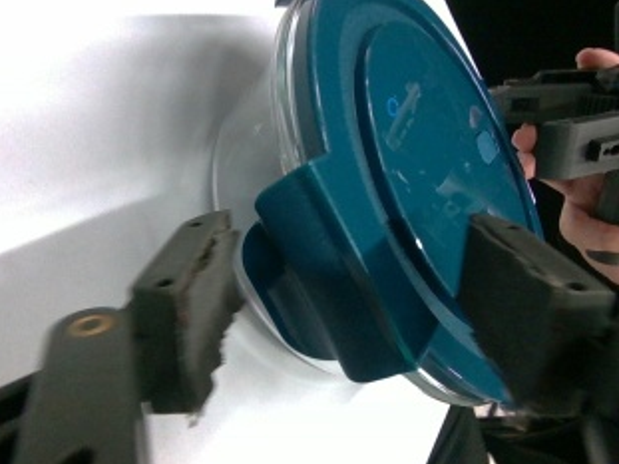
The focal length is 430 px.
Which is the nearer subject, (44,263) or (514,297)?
(514,297)

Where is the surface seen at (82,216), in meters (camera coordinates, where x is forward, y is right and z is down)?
(0.118, -0.062, -0.004)

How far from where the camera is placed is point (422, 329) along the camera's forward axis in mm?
94

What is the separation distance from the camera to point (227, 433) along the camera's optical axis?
0.428ft

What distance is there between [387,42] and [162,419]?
12.8 centimetres

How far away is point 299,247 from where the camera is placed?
3.57 inches

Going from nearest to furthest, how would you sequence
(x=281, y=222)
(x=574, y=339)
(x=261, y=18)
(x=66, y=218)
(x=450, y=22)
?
(x=574, y=339) < (x=281, y=222) < (x=66, y=218) < (x=261, y=18) < (x=450, y=22)

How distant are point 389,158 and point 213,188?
0.072 m

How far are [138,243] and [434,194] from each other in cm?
8.7

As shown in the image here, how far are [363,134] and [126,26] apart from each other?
99 mm

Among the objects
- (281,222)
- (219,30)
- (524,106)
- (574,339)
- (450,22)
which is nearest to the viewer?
(574,339)

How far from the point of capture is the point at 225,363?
5.39 inches

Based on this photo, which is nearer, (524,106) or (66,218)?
(66,218)

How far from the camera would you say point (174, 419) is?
0.120 metres

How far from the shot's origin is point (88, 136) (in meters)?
0.126

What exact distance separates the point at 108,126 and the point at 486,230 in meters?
0.111

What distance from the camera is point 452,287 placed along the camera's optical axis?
0.102m

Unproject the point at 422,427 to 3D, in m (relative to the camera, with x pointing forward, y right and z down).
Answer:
(0.201, 0.053, 0.091)

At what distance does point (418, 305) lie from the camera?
96mm

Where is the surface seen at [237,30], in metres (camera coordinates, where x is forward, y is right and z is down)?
(0.189, -0.031, -0.088)

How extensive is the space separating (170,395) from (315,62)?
0.074 m

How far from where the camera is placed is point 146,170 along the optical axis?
0.136 meters

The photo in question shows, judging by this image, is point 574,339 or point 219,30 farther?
point 219,30
